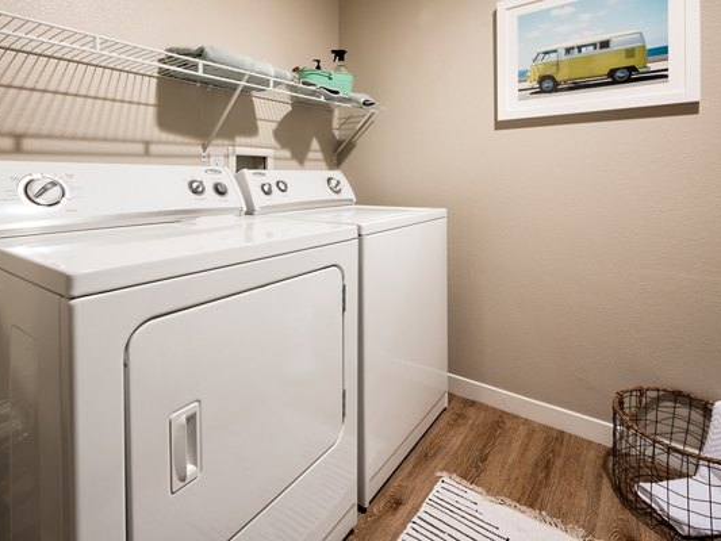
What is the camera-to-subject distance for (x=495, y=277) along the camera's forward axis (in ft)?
6.62

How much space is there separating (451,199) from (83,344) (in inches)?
69.1

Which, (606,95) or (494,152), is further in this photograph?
(494,152)

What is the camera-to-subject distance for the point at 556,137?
5.85 feet

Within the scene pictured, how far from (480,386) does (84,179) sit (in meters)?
1.83

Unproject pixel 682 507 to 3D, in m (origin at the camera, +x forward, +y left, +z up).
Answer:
(1.38, -1.02, -0.75)

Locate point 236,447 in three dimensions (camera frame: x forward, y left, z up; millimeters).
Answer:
(911, 264, -375)

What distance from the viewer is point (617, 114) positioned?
1.64 meters

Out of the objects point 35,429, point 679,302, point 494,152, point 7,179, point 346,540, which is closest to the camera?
point 35,429

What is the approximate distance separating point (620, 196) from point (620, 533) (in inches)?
45.5

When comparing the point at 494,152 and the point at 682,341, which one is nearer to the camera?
the point at 682,341

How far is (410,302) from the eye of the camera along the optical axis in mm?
1635

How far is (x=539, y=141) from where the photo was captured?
5.99 ft

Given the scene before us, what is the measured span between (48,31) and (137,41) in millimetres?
281

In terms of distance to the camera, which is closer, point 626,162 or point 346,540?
point 346,540

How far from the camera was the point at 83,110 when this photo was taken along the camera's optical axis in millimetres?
1397

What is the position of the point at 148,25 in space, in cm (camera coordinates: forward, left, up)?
(152, 75, 87)

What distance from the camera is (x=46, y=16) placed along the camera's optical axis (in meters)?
1.27

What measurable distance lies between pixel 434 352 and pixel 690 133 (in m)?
1.22

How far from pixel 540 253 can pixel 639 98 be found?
67 cm

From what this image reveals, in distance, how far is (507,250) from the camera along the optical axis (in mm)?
1966

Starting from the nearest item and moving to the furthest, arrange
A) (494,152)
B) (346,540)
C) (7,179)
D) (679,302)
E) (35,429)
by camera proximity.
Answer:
(35,429)
(7,179)
(346,540)
(679,302)
(494,152)

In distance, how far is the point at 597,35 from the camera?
5.41ft
